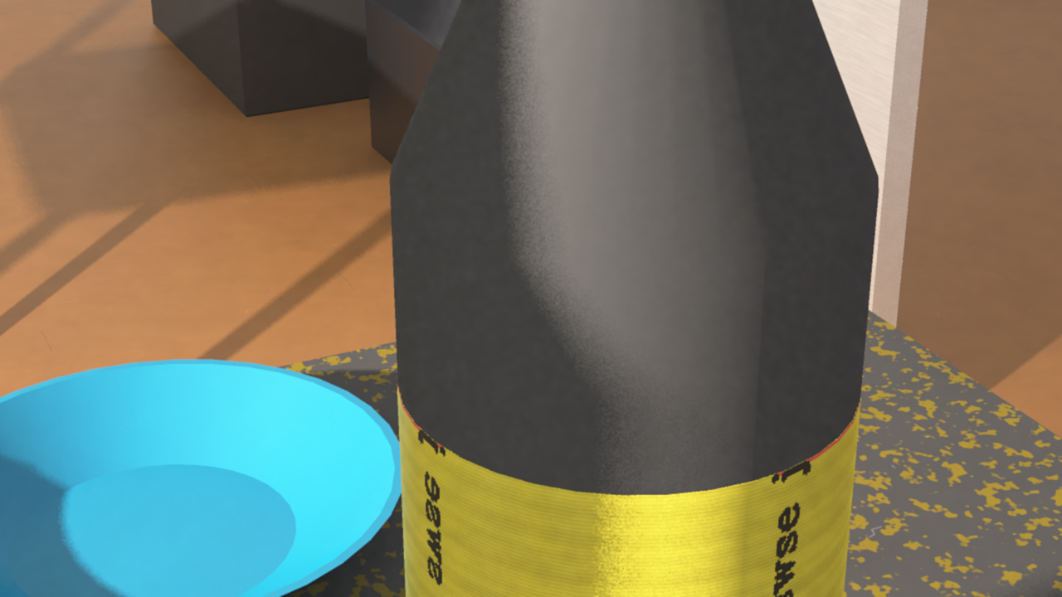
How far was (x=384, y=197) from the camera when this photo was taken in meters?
2.41

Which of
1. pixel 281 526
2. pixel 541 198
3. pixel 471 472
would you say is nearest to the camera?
pixel 541 198

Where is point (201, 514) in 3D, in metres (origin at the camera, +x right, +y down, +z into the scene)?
(-0.098, 0.064, 0.521)

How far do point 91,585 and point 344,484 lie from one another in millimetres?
78

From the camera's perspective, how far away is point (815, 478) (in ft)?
0.88

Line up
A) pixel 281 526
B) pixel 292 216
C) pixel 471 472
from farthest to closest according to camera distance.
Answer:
1. pixel 292 216
2. pixel 281 526
3. pixel 471 472

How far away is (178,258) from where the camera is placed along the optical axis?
7.329ft

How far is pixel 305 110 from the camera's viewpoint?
2.73 meters

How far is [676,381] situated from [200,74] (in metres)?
2.73

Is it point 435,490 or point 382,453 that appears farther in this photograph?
point 382,453

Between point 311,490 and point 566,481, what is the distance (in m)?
0.28

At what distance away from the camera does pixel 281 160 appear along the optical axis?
2.54 metres

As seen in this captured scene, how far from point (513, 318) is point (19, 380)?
178.4 centimetres

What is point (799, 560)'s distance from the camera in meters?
0.27

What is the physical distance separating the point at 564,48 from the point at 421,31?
6.941ft

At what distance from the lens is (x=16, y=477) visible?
529mm

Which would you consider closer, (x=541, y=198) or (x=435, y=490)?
(x=541, y=198)

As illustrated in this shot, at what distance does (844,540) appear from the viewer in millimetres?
288

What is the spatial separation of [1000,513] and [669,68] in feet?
1.07

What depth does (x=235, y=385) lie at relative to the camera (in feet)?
1.84

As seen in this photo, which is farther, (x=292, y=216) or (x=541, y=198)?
(x=292, y=216)

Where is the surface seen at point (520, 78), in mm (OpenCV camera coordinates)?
(-1, -31, 246)

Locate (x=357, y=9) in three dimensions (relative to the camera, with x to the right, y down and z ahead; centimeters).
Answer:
(-26.8, -44.5, 271.2)
